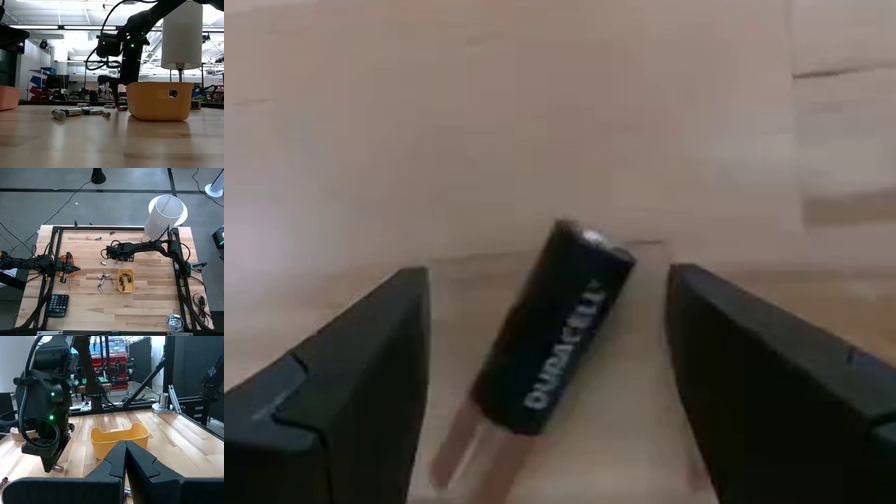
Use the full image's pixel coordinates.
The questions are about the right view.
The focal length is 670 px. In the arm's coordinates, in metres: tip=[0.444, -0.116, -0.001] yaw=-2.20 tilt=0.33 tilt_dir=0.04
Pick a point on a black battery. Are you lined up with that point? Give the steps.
Black battery: pixel (558, 338)
Where the gripper would land: (558, 294)
Gap right in the image ≈ -0.001 m
Gap up in the image ≈ -0.008 m
Image right, in the arm's axes = (cos(yaw), sin(yaw)) = (cos(-2.20), sin(-2.20)) = (-0.589, -0.808)
Image up, in the arm's axes = (-sin(yaw), cos(yaw)) = (0.808, -0.589)
Move = gap right × image right + gap up × image up = -0.001 × (-0.589, -0.808) + (-0.008) × (0.808, -0.589) = (-0.006, 0.006) m
Target = tip + move = (0.444, -0.116) + (-0.006, 0.006) = (0.438, -0.110) m
Distance to move = √((-0.006)² + 0.006²) = 0.008 m
Lined up (within 0.02 m)? 0.008 < 0.02, so yes
